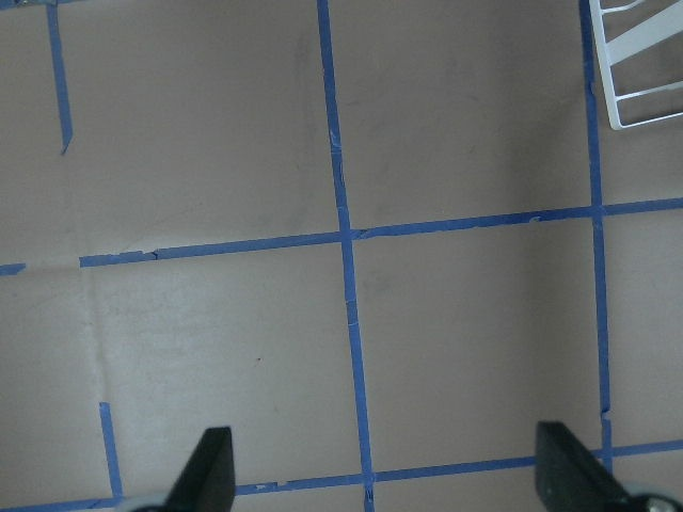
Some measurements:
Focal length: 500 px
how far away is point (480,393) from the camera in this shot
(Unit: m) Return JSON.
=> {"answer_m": 0.484}
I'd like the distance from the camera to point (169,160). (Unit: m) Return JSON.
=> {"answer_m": 0.459}
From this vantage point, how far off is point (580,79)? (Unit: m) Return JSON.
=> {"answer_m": 0.458}
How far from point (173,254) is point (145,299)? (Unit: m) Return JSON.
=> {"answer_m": 0.051}
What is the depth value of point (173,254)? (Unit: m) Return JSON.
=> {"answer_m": 0.467}
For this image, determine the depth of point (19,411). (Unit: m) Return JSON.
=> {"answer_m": 0.479}
